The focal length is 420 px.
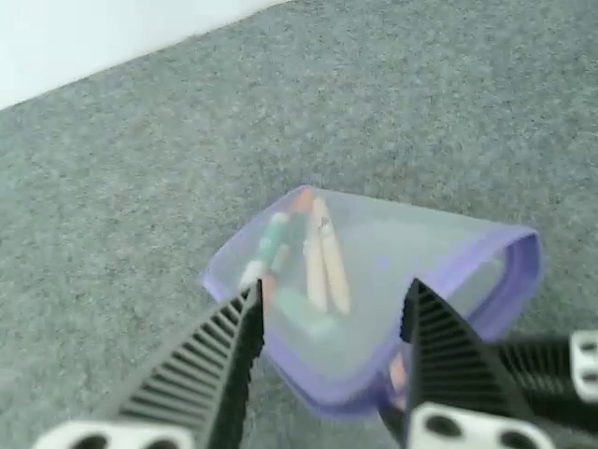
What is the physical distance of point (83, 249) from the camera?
348 mm

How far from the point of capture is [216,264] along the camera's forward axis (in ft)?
1.069

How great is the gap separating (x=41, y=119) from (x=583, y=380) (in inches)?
18.07

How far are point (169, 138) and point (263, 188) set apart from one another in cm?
10.6

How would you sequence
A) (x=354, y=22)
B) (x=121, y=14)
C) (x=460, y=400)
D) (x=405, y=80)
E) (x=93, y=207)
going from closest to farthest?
(x=460, y=400)
(x=93, y=207)
(x=121, y=14)
(x=405, y=80)
(x=354, y=22)

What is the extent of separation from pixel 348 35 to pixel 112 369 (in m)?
0.410

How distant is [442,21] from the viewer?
1.624 ft

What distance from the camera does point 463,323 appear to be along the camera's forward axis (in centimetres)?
10.6

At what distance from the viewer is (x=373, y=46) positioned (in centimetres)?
47.1

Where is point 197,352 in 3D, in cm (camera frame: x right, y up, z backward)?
(-2.3, -2.9, -9.7)

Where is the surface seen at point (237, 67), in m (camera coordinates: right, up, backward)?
(-0.064, 0.166, -0.448)

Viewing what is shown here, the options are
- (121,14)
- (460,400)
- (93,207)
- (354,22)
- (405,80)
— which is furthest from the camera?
(354,22)

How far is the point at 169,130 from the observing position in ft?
1.334

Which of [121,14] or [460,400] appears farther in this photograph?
[121,14]

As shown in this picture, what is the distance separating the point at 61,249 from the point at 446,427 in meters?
0.350

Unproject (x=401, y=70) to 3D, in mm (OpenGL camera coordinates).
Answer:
(111, 166, -455)

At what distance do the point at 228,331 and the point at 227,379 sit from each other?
1.9 centimetres

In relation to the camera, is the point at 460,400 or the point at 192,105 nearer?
the point at 460,400

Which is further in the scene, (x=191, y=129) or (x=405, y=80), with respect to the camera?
(x=405, y=80)

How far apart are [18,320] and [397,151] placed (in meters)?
0.350

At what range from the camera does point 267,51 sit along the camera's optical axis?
1.511 ft

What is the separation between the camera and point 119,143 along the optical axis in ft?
1.303

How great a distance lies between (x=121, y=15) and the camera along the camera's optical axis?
0.408 metres
